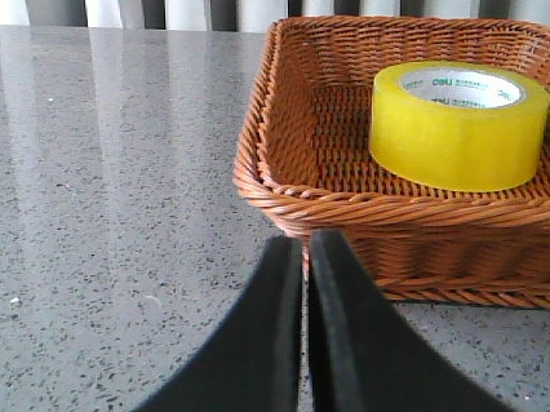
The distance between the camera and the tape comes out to 365 mm.
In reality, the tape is 104 mm wide.
